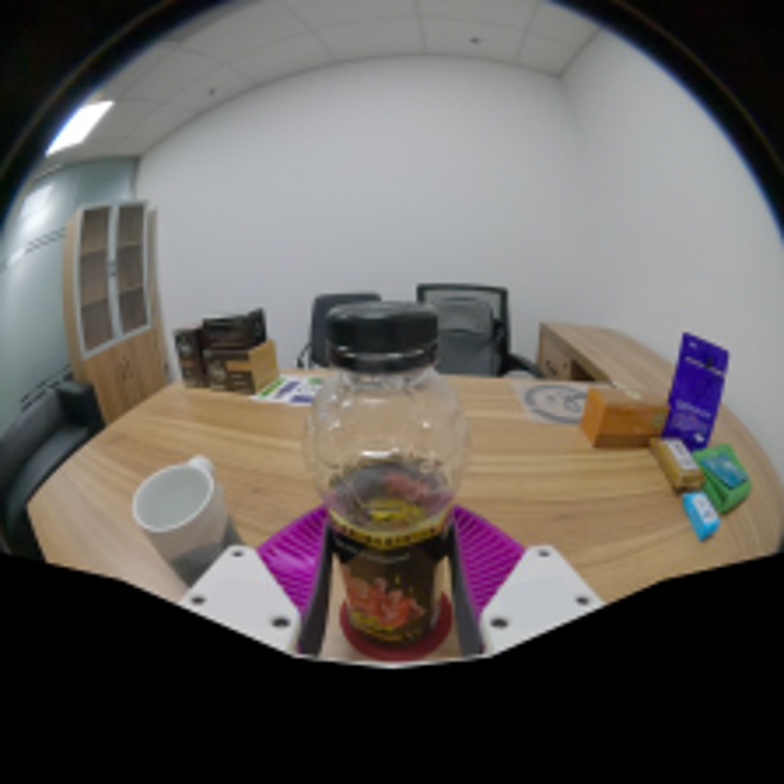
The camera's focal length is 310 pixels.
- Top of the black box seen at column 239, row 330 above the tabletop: 166mm
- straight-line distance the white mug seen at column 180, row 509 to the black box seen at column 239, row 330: 420mm
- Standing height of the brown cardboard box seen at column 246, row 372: 83mm
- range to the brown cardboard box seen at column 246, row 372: 588mm
